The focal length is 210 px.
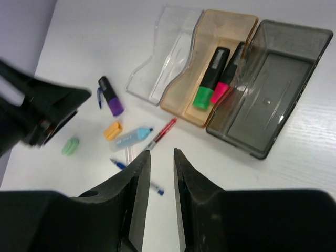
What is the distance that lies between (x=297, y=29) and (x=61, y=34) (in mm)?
600

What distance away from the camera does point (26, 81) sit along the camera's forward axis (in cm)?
25.6

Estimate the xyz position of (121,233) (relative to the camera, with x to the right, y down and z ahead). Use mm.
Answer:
(-16, 35, 67)

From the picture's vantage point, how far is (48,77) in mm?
588

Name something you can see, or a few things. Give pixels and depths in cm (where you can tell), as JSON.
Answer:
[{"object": "pink marker", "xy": [228, 76], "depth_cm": 31.1}, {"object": "tan box", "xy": [210, 62], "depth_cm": 33.6}, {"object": "green marker", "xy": [206, 80], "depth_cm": 33.0}, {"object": "clear box", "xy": [163, 52]}]

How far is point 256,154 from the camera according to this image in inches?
11.28

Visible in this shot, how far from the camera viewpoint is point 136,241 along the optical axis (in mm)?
95

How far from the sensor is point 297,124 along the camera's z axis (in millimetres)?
274

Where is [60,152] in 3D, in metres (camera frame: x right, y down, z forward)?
(-0.266, 0.061, 0.503)

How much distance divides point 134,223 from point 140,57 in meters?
0.392

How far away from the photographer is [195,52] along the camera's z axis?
0.315m

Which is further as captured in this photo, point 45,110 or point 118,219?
point 45,110

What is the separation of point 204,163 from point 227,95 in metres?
0.114

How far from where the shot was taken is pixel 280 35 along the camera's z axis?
26.0 cm

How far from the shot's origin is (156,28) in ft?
1.389

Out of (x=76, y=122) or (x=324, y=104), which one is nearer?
(x=324, y=104)

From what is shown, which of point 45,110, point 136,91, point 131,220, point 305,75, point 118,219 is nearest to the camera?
point 118,219

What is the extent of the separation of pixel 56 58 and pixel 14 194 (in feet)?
2.166
